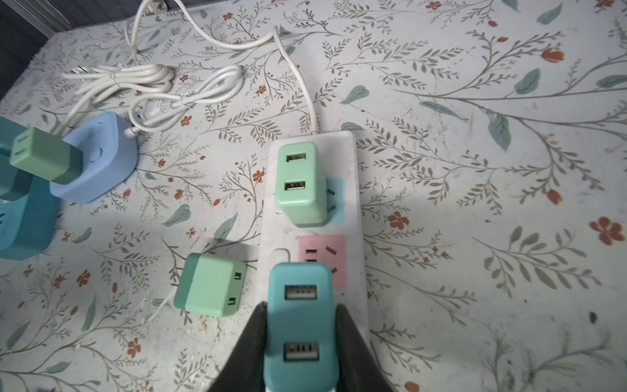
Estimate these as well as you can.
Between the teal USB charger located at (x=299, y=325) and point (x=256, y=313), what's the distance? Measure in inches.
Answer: approximately 0.7 in
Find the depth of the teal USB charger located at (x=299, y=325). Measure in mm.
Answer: approximately 80 mm
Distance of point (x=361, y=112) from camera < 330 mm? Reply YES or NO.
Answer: YES
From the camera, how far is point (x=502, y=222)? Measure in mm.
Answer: approximately 161 mm
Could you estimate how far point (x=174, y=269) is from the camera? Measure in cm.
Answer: approximately 21.5 cm
